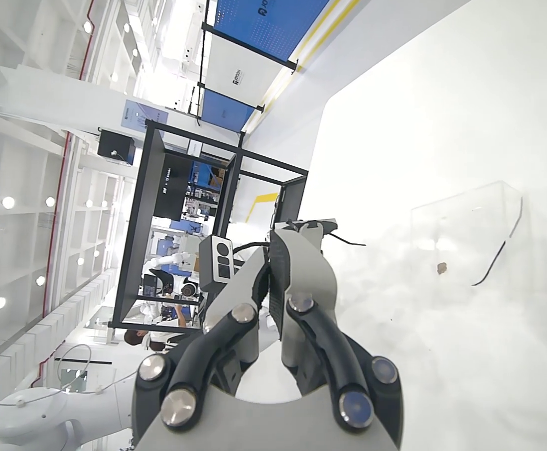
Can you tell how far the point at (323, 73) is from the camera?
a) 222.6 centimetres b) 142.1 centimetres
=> a
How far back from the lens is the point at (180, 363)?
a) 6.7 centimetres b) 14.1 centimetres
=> a
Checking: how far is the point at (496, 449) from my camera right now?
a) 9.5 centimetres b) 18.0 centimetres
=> b
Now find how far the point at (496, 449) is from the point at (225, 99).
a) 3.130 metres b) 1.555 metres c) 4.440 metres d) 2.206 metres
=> c
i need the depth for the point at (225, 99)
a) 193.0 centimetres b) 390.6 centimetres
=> b
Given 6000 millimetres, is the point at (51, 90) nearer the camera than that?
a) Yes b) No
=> a
